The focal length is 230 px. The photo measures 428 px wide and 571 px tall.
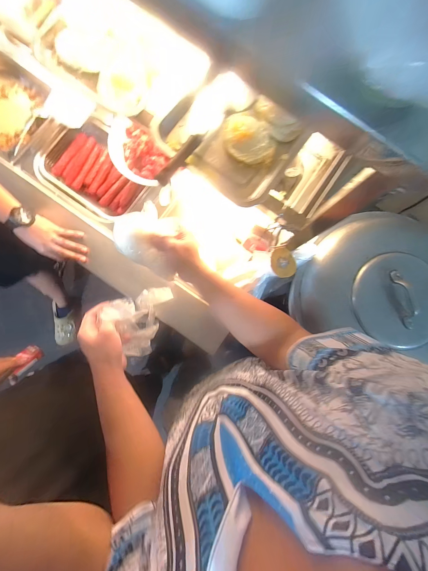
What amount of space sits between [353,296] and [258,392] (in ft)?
1.015

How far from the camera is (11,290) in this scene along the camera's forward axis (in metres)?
1.249

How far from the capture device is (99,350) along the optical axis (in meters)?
0.382

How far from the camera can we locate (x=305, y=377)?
30.3cm

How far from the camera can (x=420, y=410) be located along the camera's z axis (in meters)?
0.182

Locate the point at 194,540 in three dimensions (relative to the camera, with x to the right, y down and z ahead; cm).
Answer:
(-1.6, 21.7, 19.8)

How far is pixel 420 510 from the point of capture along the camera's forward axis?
0.494ft

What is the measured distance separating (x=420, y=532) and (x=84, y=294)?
151.6cm

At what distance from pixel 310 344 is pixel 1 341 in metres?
1.588

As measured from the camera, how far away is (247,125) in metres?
0.373

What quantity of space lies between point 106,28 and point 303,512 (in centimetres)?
65.0

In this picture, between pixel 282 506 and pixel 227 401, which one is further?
pixel 227 401

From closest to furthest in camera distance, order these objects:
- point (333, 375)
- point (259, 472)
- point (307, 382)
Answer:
point (259, 472) < point (333, 375) < point (307, 382)

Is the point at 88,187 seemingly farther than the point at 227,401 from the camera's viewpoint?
Yes

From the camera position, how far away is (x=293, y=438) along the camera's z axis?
0.739ft

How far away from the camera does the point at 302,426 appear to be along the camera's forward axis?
0.752 feet

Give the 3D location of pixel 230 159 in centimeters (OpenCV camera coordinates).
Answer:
(2.6, -20.3, 37.4)

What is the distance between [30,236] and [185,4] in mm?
583

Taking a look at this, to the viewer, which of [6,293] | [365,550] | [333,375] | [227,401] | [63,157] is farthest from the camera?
[6,293]

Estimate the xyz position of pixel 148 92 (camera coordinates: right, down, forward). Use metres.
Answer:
(-0.104, -0.308, 0.369)

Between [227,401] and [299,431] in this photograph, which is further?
[227,401]

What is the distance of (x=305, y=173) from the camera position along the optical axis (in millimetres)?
682

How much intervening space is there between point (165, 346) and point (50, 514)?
109.5 centimetres
